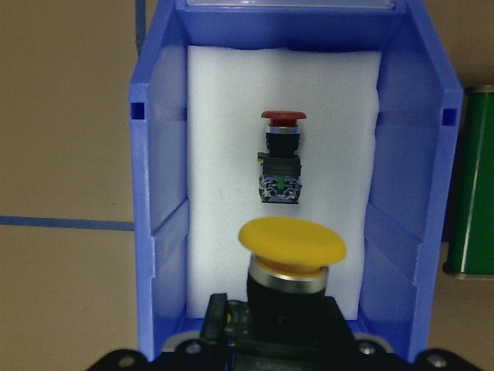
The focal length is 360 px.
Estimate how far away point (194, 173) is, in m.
0.343
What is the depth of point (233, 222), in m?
0.352
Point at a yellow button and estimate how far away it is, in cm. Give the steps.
Position in the image: (290, 241)
Edge pixels: (239, 235), (345, 248)
Span in the image = √((345 − 239)² + (248 − 235)²) = 107 px
True span ≈ 4.2 cm
Distance = focal length × true span ÷ span in the image = 360 × 4.2 ÷ 107 = 14.1 cm
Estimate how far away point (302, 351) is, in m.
0.121
